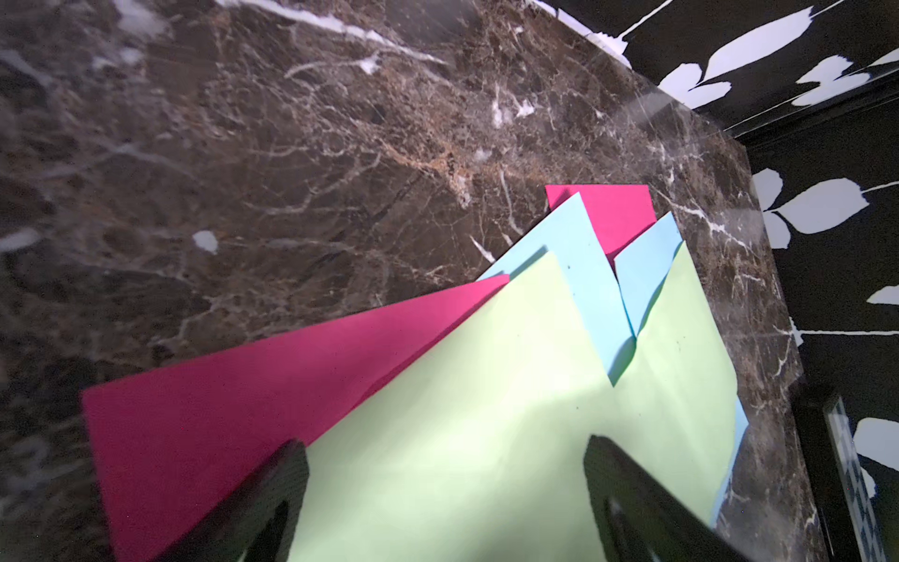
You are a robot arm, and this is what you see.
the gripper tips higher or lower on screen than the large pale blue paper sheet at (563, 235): lower
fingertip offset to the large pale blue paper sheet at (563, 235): right by 8 centimeters, up by 2 centimeters, forward by 12 centimeters
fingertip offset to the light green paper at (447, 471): right by 0 centimeters, down by 3 centimeters, forward by 1 centimeter
